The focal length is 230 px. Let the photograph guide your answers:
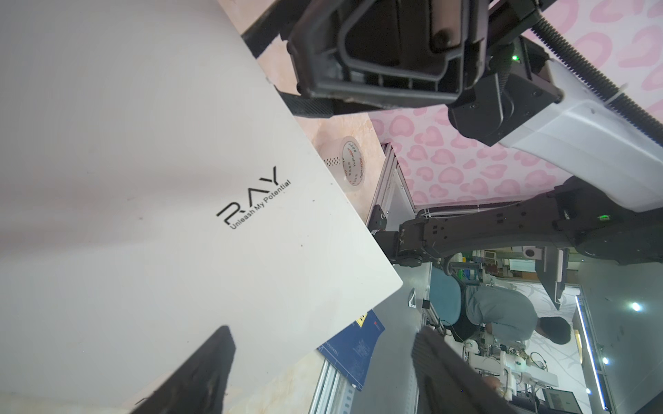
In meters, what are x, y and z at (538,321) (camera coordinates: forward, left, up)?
(2.131, -1.977, -0.988)

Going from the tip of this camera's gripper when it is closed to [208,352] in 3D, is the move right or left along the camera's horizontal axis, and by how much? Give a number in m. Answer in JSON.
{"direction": "left", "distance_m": 0.038}

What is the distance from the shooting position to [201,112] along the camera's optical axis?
9.7 centimetres

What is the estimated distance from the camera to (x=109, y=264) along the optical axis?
12.6cm

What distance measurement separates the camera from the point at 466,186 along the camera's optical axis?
74.6 centimetres

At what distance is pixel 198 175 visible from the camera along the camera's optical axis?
4.37 inches

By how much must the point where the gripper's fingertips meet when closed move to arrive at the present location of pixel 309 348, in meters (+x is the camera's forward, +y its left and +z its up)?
(0.116, 0.012, -0.069)

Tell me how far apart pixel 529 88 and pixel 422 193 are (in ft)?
2.246

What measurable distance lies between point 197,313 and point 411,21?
195mm

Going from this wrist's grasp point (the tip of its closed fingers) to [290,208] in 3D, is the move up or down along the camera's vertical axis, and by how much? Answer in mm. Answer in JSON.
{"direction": "up", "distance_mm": 50}

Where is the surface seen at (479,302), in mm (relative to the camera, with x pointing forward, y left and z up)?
(2370, -1591, -911)

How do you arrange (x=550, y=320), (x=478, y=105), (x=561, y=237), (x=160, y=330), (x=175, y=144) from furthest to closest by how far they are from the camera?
1. (x=550, y=320)
2. (x=561, y=237)
3. (x=478, y=105)
4. (x=160, y=330)
5. (x=175, y=144)

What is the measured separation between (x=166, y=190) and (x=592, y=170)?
339 mm

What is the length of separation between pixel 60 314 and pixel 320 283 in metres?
0.157

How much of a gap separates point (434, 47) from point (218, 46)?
0.089m

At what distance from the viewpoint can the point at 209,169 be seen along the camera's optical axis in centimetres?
11.2

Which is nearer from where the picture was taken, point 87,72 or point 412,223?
point 87,72

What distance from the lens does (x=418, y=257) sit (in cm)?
46.2

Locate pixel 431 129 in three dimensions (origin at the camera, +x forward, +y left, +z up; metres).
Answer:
(0.658, -0.307, 0.203)

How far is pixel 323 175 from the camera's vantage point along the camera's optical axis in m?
0.139

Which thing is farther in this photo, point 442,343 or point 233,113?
point 233,113

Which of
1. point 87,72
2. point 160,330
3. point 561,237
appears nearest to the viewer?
point 87,72

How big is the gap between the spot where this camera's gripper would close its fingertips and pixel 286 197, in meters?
0.074

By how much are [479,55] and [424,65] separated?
0.109 ft

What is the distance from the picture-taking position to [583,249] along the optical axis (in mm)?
277

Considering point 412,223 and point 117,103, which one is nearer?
point 117,103

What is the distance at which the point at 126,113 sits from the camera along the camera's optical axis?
0.087 meters
